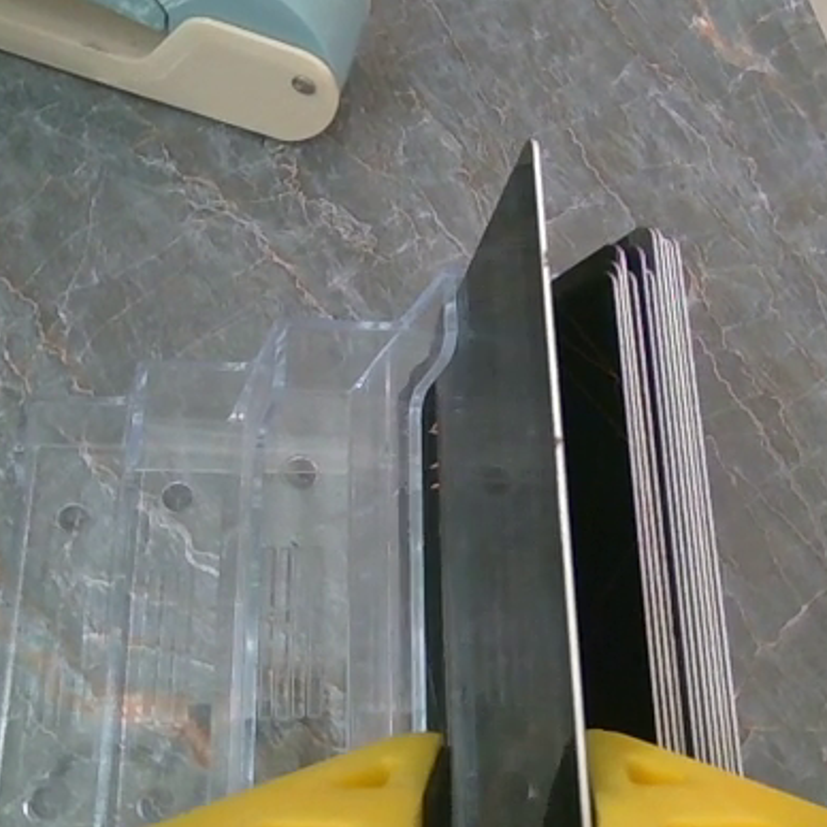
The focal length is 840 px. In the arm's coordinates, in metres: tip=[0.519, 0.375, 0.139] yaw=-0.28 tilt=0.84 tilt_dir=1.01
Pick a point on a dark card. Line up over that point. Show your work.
Dark card: at (501, 593)
Going straight down, the gripper lands at: (512, 771)
Offset right in the picture: about -0.001 m
Offset up in the picture: about 0.021 m
Picture right, in the arm's axes = (cos(yaw), sin(yaw)) = (cos(-0.28), sin(-0.28)) = (0.961, -0.276)
Picture up, in the arm's axes = (-sin(yaw), cos(yaw)) = (0.276, 0.961)
Move = offset right * picture right + offset up * picture up = -0.001 * (0.961, -0.276) + 0.021 * (0.276, 0.961) = (0.005, 0.020) m
Goal = tip + move = (0.519, 0.375) + (0.005, 0.020) = (0.524, 0.395) m
Distance to move = sqrt(0.005^2 + 0.020^2) = 0.021 m
Lined up to begin with (within 0.02 m)? 0.021 >= 0.02, so no
